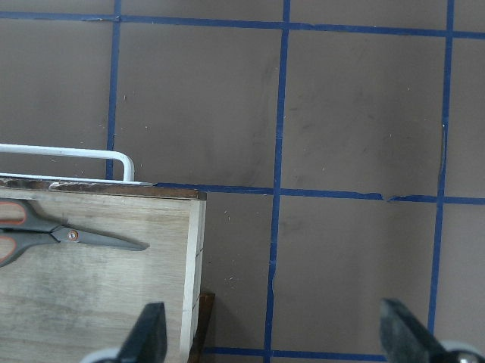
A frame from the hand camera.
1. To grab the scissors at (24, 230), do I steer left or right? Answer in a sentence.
To grasp the scissors at (24, 230), the jaws have to slide left.
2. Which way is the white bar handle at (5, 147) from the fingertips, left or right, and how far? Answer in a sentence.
The sideways correction needed to align the end effector with the white bar handle at (5, 147) is 26.6 centimeters left.
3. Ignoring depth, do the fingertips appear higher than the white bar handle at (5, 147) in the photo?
No.
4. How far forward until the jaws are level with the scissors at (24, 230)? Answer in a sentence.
Looking down the gripper's axis, the fingertips are behind the scissors at (24, 230) by 22.2 centimeters.
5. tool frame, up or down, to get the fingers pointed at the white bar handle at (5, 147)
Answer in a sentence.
In the end effector's frame, pointing straight at the white bar handle at (5, 147) requires the gripper to move up.
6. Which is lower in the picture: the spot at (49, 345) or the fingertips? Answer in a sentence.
The spot at (49, 345) is lower in the picture.
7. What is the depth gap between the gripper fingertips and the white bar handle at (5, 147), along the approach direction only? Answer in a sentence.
The forward offset of the white bar handle at (5, 147) from the gripper's fingertips along the gripper's pointing direction is 21.6 centimeters.
